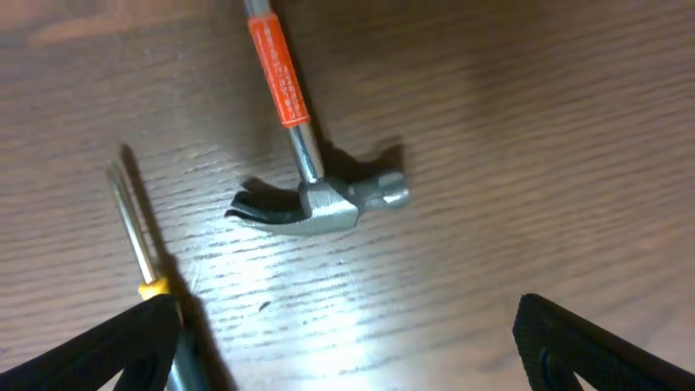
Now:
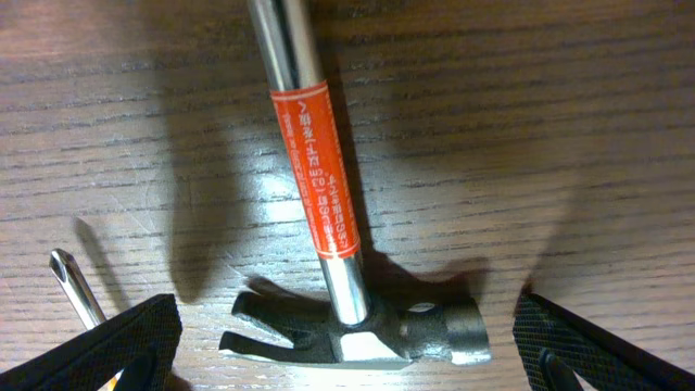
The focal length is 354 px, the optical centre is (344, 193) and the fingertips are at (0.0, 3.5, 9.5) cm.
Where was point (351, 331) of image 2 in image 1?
[314, 187]
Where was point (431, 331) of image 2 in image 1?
[369, 189]
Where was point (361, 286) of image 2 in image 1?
[317, 153]
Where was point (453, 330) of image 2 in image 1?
[383, 184]
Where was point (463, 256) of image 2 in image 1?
[384, 137]
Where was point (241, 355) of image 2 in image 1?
[244, 222]
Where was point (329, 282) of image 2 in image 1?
[294, 148]
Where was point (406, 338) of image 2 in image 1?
[353, 195]
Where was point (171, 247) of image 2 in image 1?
[187, 159]
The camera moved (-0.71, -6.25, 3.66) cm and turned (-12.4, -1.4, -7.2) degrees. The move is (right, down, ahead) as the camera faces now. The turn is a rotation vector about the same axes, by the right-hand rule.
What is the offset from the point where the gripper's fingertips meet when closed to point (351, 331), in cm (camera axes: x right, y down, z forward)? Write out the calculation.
Match in image 1: (314, 187)
Lens distortion: small
With the camera's turn undone = (314, 187) rotated by (12.4, 1.4, 7.2) degrees = (328, 106)
Parallax in y = 106 - 331 = -225 px
Pixels from centre = 106 - 193 = -87 px
Depth = (focal length * move down - pixels from centre * move ahead) / parallax = (354 * (-6.25) - (-87) * 3.66) / (-225) = (-2212.5 - (-318.42)) / (-225) = -1894.08 / (-225) = 8.4 cm
Right of the camera = (x - centre x) * depth / focal length = (351 - 344) * 8.4 / 354 = 0.2 cm
Down from the camera = (y - centre y) * depth / focal length = (331 - 193) * 8.4 / 354 = 3.3 cm
Offset = (right, down, depth) - fingertips = (0.2, 3.3, 8.4) - (0.0, 3.5, 9.5) = (0.2, -0.2, -1.1) cm
Would closing now pinch that exact spot? yes
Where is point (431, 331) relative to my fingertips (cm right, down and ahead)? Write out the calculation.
Match in image 1: (369, 189)
Lens distortion: small
With the camera's turn undone = (369, 189) rotated by (12.4, 1.4, 7.2) degrees = (384, 115)
Parallax in y = 115 - 331 = -216 px
Pixels from centre = 115 - 193 = -78 px
Depth = (focal length * move down - pixels from centre * move ahead) / parallax = (354 * (-6.25) - (-78) * 3.66) / (-216) = (-2212.5 - (-285.48)) / (-216) = -1927.02 / (-216) = 8.9 cm
Right of the camera = (x - centre x) * depth / focal length = (431 - 344) * 8.9 / 354 = 2.2 cm
Down from the camera = (y - centre y) * depth / focal length = (331 - 193) * 8.9 / 354 = 3.5 cm
Offset = (right, down, depth) - fingertips = (2.2, 3.5, 8.9) - (0.0, 3.5, 9.5) = (2.2, 0.0, -0.6) cm
Would closing now pinch that exact spot? maybe
